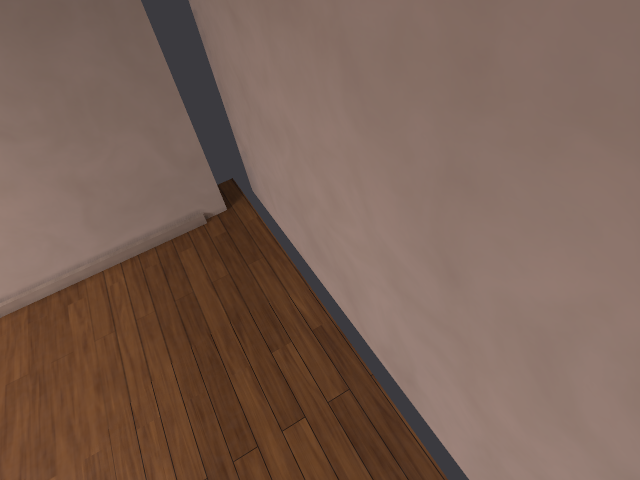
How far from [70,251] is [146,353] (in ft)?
3.474

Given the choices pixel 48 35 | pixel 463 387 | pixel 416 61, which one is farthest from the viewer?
pixel 48 35

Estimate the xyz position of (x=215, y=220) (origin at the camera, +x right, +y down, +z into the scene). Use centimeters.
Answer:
(-87.4, -16.3, 338.0)

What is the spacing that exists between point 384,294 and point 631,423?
39.76 inches

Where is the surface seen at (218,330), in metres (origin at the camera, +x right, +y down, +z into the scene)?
(-0.657, 0.586, 2.615)

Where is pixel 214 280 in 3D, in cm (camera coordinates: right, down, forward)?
(-76.2, 29.3, 291.8)

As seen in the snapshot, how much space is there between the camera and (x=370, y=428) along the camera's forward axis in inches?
81.39

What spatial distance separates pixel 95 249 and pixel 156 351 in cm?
105.0

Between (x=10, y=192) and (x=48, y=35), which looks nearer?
(x=48, y=35)

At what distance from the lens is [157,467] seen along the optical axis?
2084mm

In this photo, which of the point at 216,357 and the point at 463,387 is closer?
the point at 463,387

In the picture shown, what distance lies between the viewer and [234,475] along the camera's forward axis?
2006mm

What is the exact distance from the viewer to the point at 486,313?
3.574 ft

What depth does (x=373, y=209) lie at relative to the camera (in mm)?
1442

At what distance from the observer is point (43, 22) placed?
84.83 inches

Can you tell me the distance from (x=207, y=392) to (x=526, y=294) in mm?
1959

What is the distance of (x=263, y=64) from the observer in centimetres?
179.4

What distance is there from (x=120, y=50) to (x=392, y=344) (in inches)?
89.95

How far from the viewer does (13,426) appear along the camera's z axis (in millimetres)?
2356

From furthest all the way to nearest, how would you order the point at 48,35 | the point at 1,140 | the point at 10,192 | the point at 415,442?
the point at 10,192, the point at 1,140, the point at 48,35, the point at 415,442

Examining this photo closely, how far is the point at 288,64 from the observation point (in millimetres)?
1537

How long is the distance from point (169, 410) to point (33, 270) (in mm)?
1572

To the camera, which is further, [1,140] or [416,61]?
[1,140]
